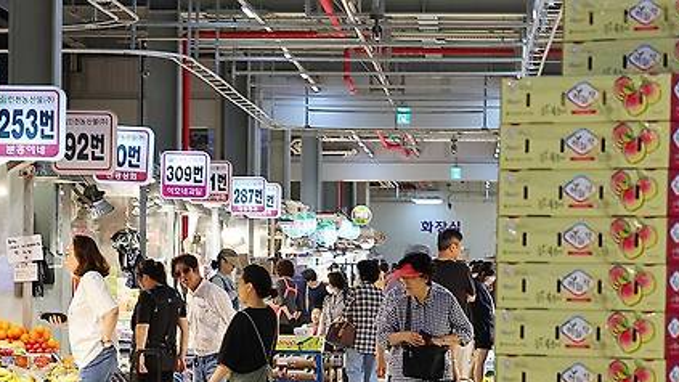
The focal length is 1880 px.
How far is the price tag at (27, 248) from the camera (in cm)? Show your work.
Edge pixels: (6, 247), (43, 247)
Actual size ≈ 32.4 cm
Apparent size = 43 - 6 = 37 px
Distance from the camera = focal length × actual size / apparent size = 1880 × 32.4 / 37 = 1646.3 cm
